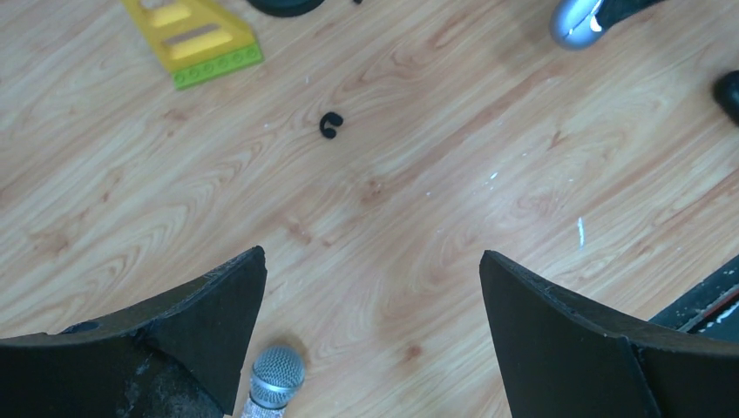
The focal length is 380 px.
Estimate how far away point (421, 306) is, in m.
0.39
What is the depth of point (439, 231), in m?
0.39
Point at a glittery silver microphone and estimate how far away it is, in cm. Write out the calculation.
Pixel: (278, 369)
Endpoints: (251, 378), (298, 389)
Apparent size = √((298 − 251)² + (389 − 378)²) = 48 px
True size ≈ 4.4 cm
Depth = focal length × true size ÷ apparent size = 380 × 4.4 ÷ 48 = 34.8 cm
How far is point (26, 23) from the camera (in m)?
0.41
